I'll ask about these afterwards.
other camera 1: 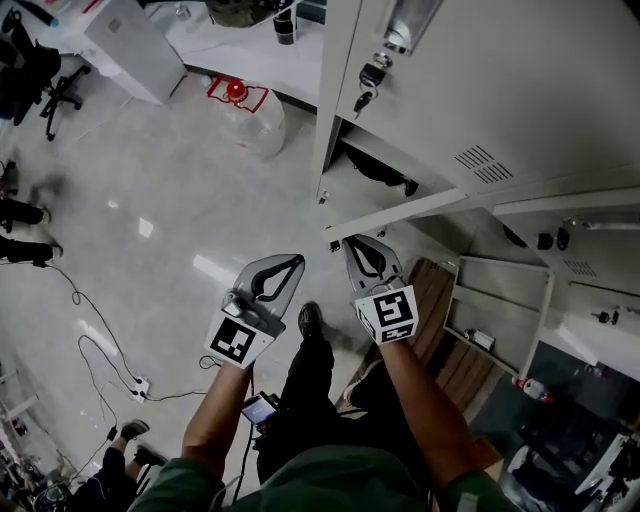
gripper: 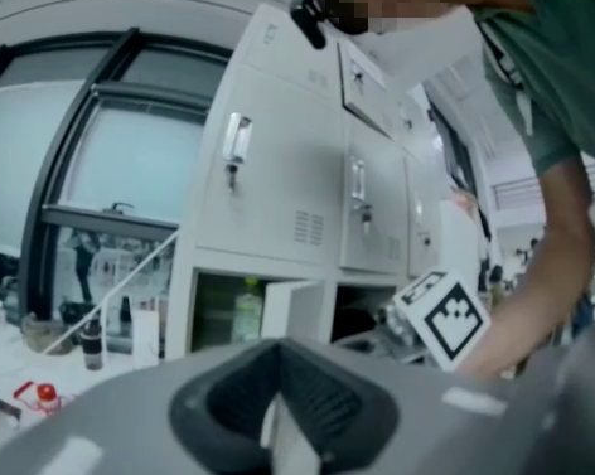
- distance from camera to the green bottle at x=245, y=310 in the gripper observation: 40.9 centimeters.
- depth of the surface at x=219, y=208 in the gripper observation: 29.9 centimeters.
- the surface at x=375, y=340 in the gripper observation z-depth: 19.8 centimeters.
